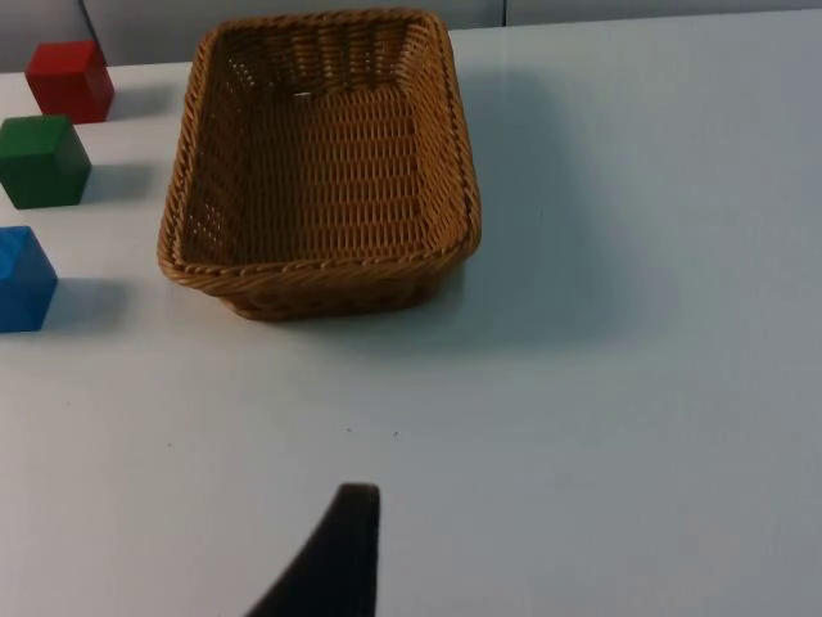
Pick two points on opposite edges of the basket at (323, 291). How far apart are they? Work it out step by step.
Actual size ≈ 19.5 cm
Edge pixels: (172, 176), (472, 153)
Size in pixels = √((472 - 172)² + (176 - 153)²) = 301 px
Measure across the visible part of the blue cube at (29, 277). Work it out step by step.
Actual size ≈ 6.8 cm
Edge pixels: (29, 226), (29, 330)
Size in pixels = 330 - 226 = 104 px
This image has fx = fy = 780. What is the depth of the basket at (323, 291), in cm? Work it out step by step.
Depth = focal length × actual size / size in pixels = 780 × 19.5 / 301 = 50.5 cm
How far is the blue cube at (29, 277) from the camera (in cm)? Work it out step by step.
Depth = focal length × actual size / size in pixels = 780 × 6.8 / 104 = 51.0 cm
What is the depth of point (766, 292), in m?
0.51
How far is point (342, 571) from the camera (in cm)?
8.9
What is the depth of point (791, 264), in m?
0.52
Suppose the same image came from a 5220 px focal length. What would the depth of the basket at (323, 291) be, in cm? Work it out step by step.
Depth = focal length × actual size / size in pixels = 5220 × 19.5 / 301 = 338.2 cm
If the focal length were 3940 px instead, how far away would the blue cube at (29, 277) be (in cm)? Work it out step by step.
Depth = focal length × actual size / size in pixels = 3940 × 6.8 / 104 = 257.6 cm
